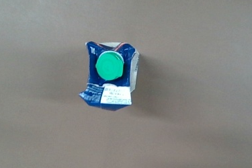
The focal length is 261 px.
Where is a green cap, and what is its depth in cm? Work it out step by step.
Pixel: (108, 66)
Opposite edges: (109, 50), (109, 81)
Span in the image = 81 − 50 = 31 px
Actual span ≈ 3.4 cm
Distance = focal length × actual span / span in the image = 261 × 3.4 / 31 = 28.6 cm
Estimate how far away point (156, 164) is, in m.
0.53
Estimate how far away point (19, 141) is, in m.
0.53
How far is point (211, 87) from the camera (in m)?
0.49
